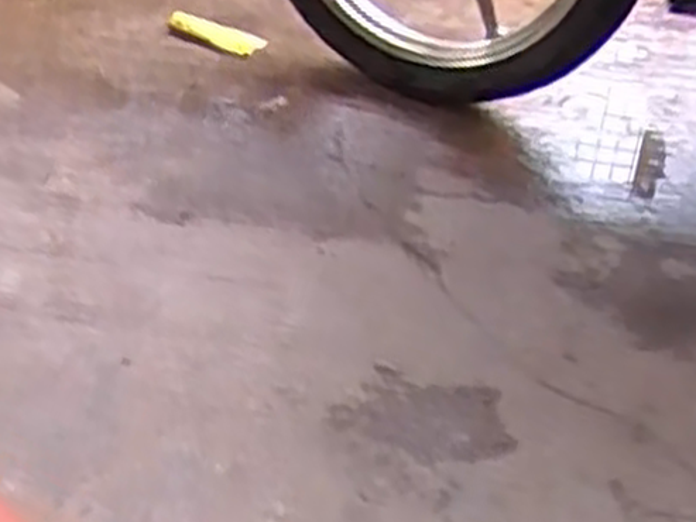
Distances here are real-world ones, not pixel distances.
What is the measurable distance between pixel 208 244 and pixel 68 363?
0.702ft

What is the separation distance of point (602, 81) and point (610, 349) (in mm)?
528

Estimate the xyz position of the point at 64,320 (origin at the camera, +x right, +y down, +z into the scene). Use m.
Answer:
(-0.307, 0.065, 1.160)

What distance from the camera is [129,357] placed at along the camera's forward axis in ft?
3.694

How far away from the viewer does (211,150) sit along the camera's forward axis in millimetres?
1402

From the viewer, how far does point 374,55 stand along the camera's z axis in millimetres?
1476

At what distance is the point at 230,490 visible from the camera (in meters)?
1.003

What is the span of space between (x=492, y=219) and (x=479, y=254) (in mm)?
80

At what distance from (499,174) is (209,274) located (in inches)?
16.21

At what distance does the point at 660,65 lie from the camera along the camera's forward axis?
1.580 metres

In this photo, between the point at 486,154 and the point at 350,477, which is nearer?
the point at 350,477

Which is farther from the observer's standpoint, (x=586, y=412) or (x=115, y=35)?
(x=115, y=35)

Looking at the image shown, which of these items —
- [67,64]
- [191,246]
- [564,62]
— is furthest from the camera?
[67,64]

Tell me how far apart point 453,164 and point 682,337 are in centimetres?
36.9

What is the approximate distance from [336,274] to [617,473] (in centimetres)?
38.4

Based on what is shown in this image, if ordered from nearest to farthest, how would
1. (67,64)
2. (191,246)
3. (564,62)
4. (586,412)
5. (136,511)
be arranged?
1. (136,511)
2. (586,412)
3. (191,246)
4. (564,62)
5. (67,64)

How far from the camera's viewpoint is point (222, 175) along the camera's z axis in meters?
1.352

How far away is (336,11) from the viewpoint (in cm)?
147.8

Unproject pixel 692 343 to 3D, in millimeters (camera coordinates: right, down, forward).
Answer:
(370, 89, 1171)

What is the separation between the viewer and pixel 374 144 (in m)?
1.413

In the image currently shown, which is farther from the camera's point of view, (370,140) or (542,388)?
(370,140)

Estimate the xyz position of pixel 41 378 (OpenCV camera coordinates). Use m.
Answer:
(-0.315, 0.121, 1.099)

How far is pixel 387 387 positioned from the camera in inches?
43.73
